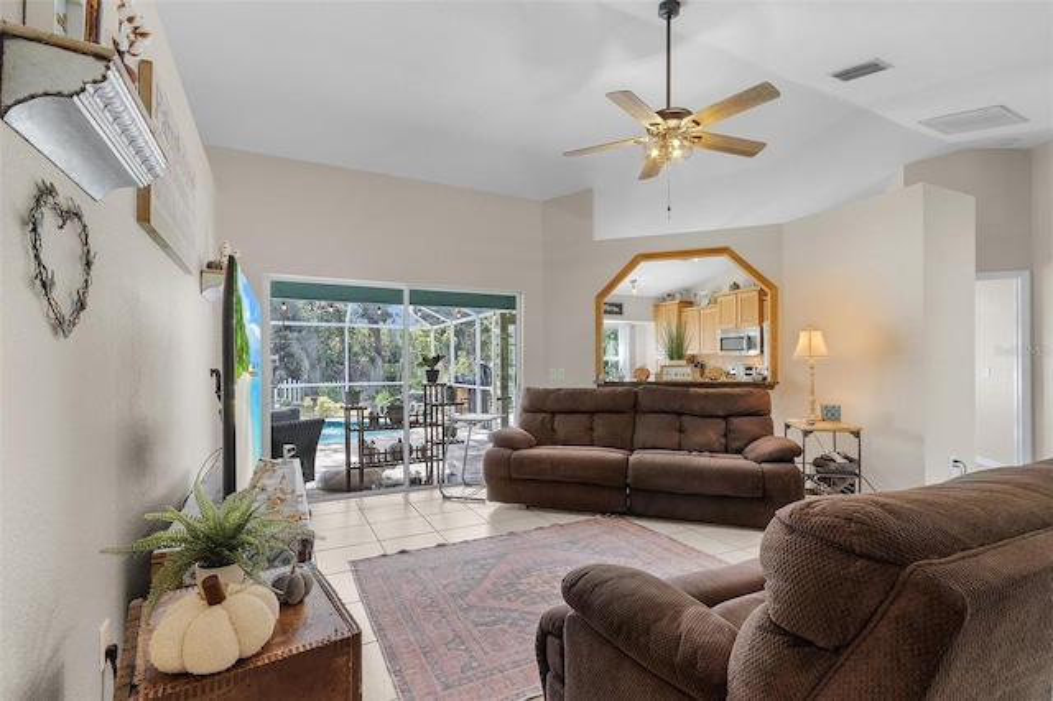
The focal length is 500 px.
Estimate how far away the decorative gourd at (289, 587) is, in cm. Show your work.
Endpoints: (277, 596), (312, 575)
Real size ~ 10.6 cm
Size in pixels = sqrt((312 - 277)**2 + (596 - 575)**2) = 41 px
Depth = focal length * real size / size in pixels = 500 * 10.6 / 41 = 129.3 cm
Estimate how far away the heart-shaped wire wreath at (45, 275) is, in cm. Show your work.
Endpoints: (48, 181), (67, 338)
Real size ~ 34.6 cm
Size in pixels = sqrt((67 - 48)**2 + (338 - 181)**2) = 158 px
Depth = focal length * real size / size in pixels = 500 * 34.6 / 158 = 109.5 cm
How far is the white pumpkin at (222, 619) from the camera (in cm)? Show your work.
Endpoints: (158, 671), (267, 587)
Real size ~ 28.0 cm
Size in pixels = sqrt((267 - 158)**2 + (671 - 587)**2) = 138 px
Depth = focal length * real size / size in pixels = 500 * 28.0 / 138 = 101.4 cm
